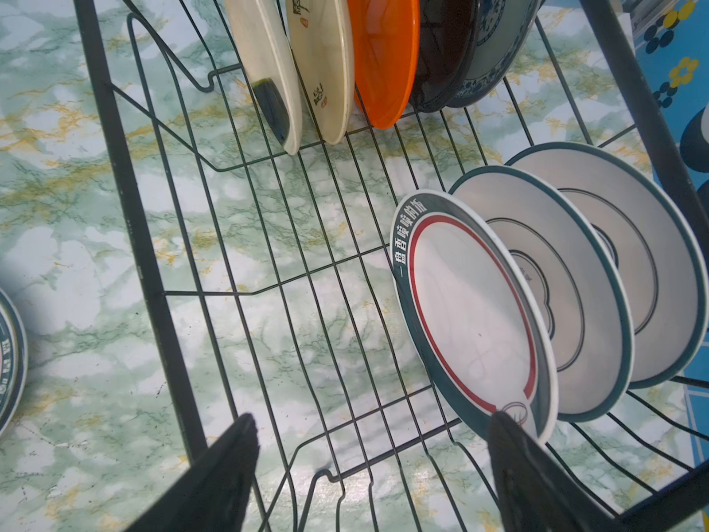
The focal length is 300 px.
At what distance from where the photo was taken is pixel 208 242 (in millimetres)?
305

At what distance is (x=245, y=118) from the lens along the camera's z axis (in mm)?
325

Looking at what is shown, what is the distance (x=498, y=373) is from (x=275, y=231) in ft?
0.768

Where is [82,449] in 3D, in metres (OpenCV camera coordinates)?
(-0.238, 0.150, 0.272)

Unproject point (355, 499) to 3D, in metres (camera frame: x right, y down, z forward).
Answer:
(0.001, 0.206, 0.284)

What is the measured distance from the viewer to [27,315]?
28.3cm

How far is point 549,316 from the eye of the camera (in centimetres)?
19.3

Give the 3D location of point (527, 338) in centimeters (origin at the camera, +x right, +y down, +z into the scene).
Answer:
(9.6, 3.8, 16.2)

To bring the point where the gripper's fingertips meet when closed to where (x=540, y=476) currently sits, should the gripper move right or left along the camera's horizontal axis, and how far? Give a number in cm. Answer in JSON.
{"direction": "right", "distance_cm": 3.7}

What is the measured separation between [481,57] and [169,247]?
327 millimetres

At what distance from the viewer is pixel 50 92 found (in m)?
0.311

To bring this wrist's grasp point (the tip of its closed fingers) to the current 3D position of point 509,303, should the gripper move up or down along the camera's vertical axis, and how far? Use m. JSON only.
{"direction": "up", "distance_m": 0.029}

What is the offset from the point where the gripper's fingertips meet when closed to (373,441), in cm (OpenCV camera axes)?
(1.5, 11.1, 19.6)

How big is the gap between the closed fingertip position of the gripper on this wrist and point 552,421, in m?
0.113

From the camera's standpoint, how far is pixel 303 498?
11.07 inches

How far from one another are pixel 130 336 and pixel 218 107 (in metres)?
0.234

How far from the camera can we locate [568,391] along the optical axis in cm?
18.0

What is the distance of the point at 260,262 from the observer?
0.306 m

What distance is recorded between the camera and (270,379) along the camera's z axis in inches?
11.53

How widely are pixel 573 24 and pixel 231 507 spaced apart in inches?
22.61

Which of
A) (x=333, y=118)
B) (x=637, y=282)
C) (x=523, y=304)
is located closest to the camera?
(x=523, y=304)

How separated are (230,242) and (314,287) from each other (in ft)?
0.312

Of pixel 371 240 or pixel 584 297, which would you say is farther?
pixel 371 240

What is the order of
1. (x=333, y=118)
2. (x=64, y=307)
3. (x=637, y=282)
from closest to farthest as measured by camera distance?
(x=637, y=282), (x=333, y=118), (x=64, y=307)

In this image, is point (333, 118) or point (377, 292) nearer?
point (333, 118)

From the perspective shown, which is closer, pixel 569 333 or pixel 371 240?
pixel 569 333

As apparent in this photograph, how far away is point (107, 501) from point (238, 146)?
1.067 ft
